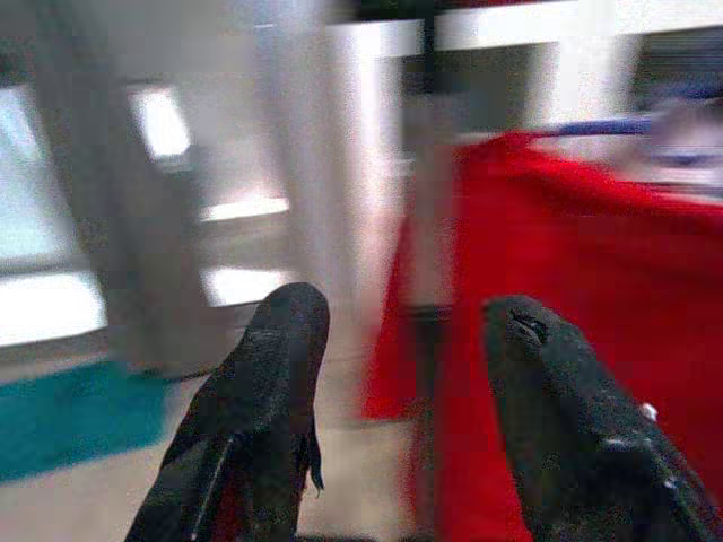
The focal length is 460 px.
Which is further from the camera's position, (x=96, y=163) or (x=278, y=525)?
(x=96, y=163)

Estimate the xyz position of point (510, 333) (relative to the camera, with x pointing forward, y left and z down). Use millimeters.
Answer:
(83, -26, 11)

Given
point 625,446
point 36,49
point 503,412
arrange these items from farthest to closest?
1. point 36,49
2. point 503,412
3. point 625,446

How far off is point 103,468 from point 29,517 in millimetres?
133

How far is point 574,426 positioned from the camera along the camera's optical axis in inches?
2.44

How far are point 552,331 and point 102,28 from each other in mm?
983

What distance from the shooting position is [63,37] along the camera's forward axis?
79.5cm

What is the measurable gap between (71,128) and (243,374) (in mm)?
975

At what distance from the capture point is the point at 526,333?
0.08 meters

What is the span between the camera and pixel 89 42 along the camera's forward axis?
80.4 centimetres

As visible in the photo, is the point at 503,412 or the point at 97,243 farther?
the point at 97,243

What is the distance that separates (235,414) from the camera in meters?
0.06

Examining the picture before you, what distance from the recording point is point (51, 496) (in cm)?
88.2

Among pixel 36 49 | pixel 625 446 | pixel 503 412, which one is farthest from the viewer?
pixel 36 49

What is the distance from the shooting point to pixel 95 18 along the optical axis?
0.80 metres

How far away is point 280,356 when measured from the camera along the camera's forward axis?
71mm

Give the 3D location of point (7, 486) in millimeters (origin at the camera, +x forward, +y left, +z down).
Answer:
(907, 716, 431)

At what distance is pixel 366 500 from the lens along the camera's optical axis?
885 millimetres

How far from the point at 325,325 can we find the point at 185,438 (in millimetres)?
41

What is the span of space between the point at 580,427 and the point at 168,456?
5.5 cm

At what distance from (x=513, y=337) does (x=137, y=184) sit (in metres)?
0.96

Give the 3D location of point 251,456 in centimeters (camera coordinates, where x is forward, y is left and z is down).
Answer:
(6.0, 1.5, 2.5)

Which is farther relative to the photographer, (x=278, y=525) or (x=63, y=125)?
(x=63, y=125)
